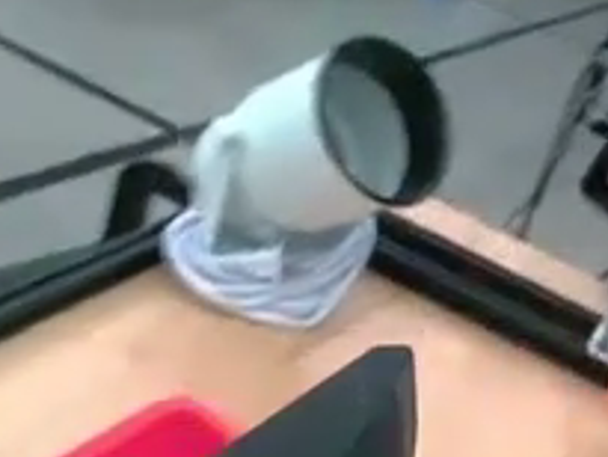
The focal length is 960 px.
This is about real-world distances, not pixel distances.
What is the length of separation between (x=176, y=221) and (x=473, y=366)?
224 mm

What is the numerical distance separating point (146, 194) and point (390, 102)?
0.20 meters

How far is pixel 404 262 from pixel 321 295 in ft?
0.34

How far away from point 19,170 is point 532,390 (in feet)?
6.96

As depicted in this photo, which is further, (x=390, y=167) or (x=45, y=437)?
(x=390, y=167)

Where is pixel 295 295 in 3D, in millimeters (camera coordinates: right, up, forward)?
(-3, -44, 656)

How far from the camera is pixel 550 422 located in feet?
2.05

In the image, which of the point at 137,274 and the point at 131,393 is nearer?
the point at 131,393

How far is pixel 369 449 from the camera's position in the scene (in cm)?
8.4

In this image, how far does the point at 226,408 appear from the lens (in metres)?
0.57

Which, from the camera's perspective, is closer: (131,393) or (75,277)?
(131,393)

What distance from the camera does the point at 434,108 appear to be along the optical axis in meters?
0.64

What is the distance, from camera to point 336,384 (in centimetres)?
9.4

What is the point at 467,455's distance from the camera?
57.8 cm

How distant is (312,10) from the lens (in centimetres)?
462.8

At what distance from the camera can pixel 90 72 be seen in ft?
10.66

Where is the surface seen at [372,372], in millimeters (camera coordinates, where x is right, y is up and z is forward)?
(7, -14, 97)

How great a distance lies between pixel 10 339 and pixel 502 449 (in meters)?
0.29

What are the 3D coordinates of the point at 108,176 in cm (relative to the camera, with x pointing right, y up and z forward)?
(-48.8, 13.7, 268.2)

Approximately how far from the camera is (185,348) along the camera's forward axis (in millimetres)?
610

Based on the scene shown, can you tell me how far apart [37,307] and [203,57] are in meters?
3.13
